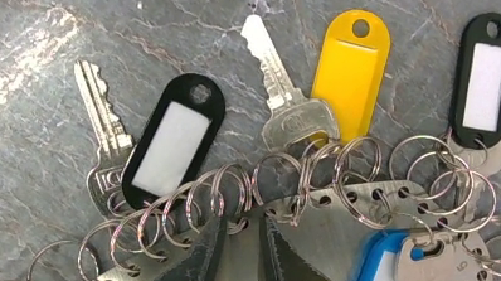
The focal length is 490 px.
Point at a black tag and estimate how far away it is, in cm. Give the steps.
Pixel: (166, 159)
Endpoints: (143, 205), (207, 78)
Size in pixels = √((207 - 143)² + (205 - 78)²) = 142 px
Actual size ≈ 4.6 cm
Distance from the camera = focal length × actual size / size in pixels = 490 × 4.6 / 142 = 15.9 cm
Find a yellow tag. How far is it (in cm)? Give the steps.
Pixel: (356, 45)
Endpoints: (338, 121), (365, 12)
Size in pixels = √((365 - 338)² + (121 - 12)²) = 112 px
Actual size ≈ 3.7 cm
Distance from the camera = focal length × actual size / size in pixels = 490 × 3.7 / 112 = 16.2 cm
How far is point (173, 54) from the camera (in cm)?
15.9
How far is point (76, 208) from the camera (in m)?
0.159
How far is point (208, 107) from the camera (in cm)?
16.0
